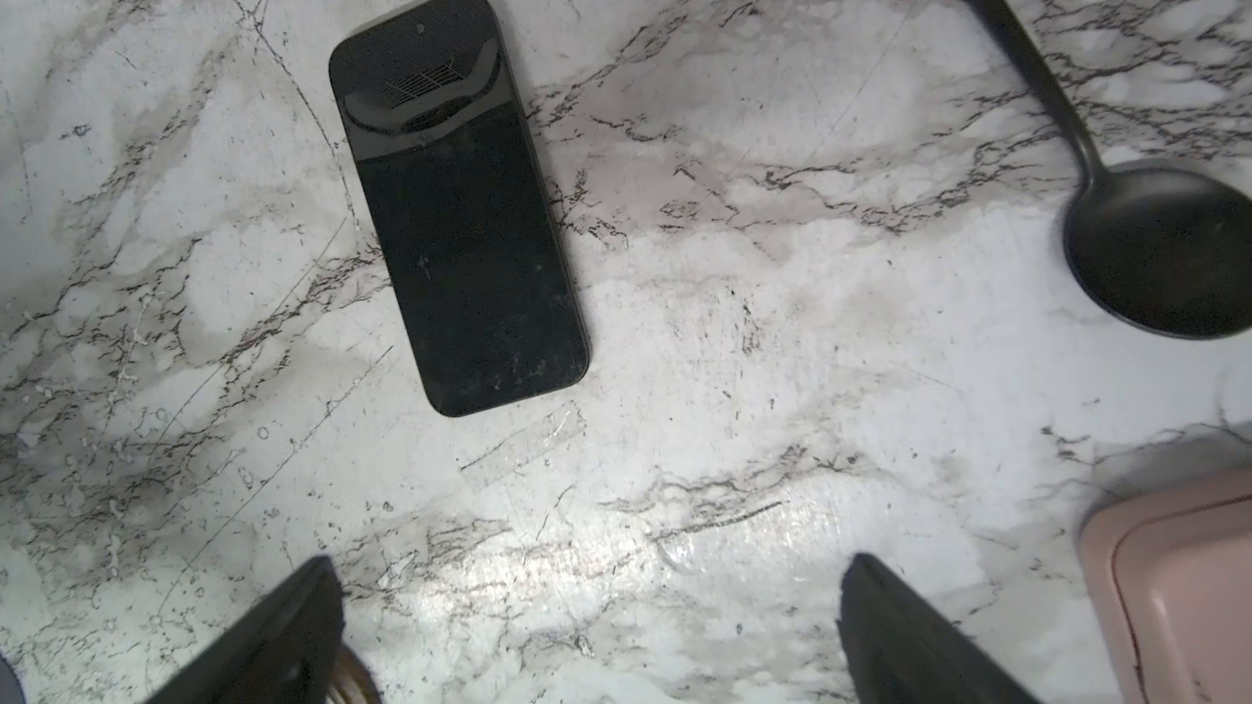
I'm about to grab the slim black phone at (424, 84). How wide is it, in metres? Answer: 0.069 m
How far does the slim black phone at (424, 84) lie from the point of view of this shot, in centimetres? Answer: 20.0 cm
